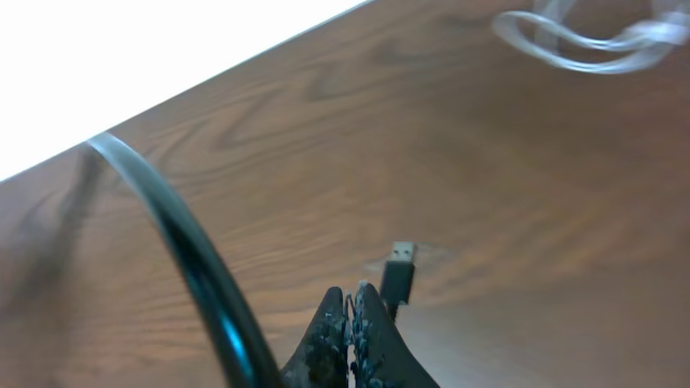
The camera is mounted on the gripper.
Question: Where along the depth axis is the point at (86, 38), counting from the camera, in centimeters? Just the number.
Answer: 38.3

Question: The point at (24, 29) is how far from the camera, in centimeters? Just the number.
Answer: 36.0

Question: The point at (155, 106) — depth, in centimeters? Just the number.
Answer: 51.0

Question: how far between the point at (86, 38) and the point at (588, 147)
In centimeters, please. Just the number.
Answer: 52.0

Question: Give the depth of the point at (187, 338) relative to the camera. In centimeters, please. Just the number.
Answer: 40.5

